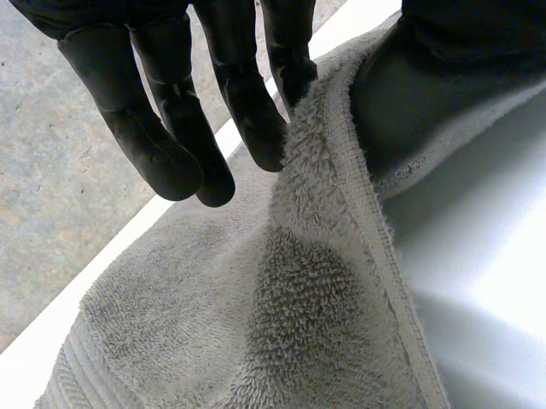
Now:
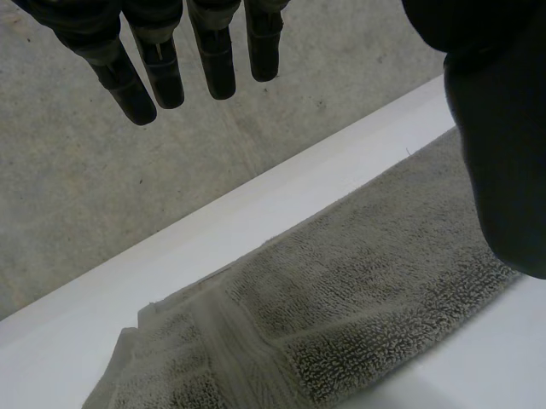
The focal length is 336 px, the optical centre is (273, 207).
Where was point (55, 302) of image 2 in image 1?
[38, 330]
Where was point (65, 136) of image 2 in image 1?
out of view
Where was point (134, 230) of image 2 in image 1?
[93, 239]
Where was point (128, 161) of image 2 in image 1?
[62, 174]
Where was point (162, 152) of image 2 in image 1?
[94, 156]
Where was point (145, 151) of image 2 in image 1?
[76, 159]
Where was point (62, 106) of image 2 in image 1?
out of view
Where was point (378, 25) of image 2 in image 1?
out of view
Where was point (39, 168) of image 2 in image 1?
out of view
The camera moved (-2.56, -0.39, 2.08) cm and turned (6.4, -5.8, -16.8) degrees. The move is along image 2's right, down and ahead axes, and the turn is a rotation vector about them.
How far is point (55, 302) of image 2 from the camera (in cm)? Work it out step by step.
In image 1: (38, 330)
Lens distortion: small
Corrected for the turn = (38, 330) rotated by (-6.4, 5.8, 16.8) degrees = (49, 296)
Disparity in x = 49 - 55 = -6 px, too small to triangulate
Estimated depth ~ 52.9 cm
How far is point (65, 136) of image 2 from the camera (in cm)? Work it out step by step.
In image 1: out of view, so can't triangulate
Estimated depth ~ 56.8 cm
